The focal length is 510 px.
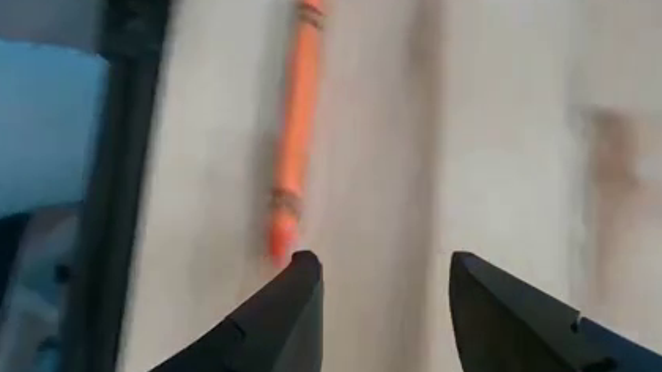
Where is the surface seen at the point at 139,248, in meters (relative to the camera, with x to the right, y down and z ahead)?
(-0.062, 0.020, 0.169)

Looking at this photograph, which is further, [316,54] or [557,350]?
[316,54]

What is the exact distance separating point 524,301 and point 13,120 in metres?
0.515

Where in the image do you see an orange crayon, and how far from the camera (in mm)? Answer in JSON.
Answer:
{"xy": [290, 122], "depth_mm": 161}

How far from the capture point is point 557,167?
152 mm

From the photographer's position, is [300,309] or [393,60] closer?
[300,309]

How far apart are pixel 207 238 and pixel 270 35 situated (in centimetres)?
7.1

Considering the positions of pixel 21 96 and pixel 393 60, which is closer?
pixel 393 60

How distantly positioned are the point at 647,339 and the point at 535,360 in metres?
0.096

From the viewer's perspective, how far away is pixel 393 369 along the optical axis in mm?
149

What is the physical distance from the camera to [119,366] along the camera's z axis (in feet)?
0.534

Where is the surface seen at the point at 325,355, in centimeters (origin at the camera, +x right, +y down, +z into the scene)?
(-0.2, 5.1, 15.3)

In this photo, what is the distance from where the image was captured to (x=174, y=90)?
6.95 inches

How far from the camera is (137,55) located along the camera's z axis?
0.179 meters

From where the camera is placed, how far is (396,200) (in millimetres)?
158

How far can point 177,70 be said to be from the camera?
178mm

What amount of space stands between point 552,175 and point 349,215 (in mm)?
63

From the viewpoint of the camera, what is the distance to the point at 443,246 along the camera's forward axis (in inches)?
6.03
